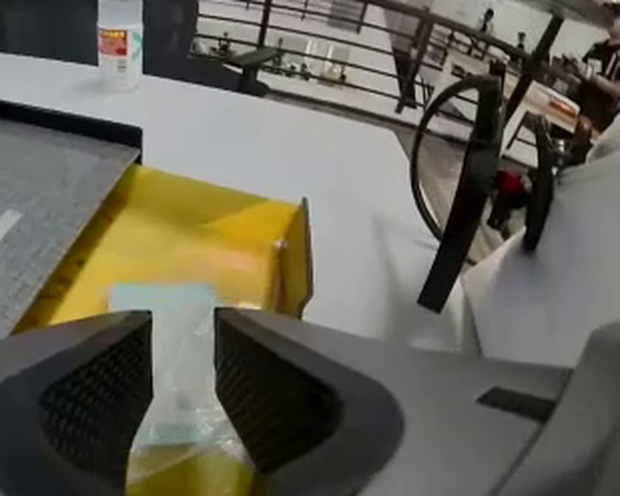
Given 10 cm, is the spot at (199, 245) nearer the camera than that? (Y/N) N.
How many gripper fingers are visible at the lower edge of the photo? Two gripper fingers are visible.
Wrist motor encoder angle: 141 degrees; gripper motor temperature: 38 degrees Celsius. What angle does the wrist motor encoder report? The wrist motor encoder reports an angle of 141 degrees.
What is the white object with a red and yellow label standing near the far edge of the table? A white bottle.
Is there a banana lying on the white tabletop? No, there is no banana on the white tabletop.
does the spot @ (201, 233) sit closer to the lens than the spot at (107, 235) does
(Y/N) N.
